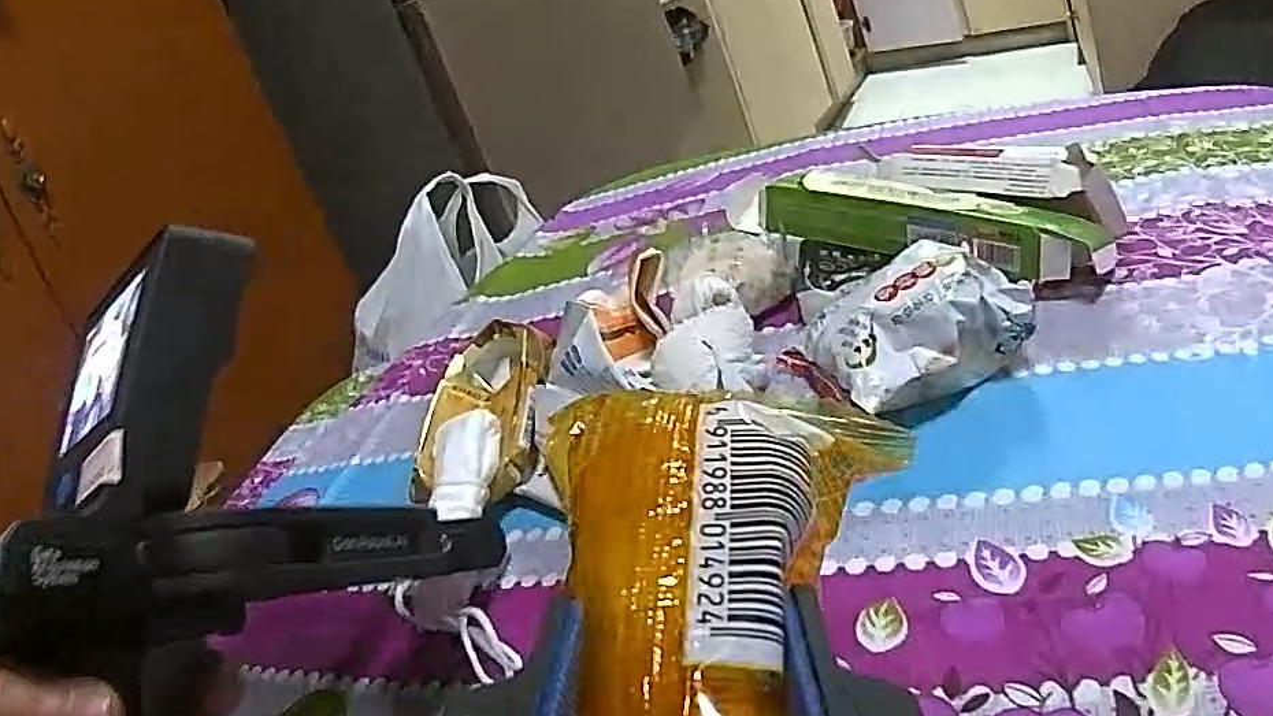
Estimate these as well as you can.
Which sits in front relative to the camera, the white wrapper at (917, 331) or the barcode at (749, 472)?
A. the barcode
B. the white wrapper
A.
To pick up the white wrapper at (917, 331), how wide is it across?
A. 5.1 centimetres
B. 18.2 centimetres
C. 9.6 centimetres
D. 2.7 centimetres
A.
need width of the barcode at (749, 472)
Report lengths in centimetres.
1.6 centimetres
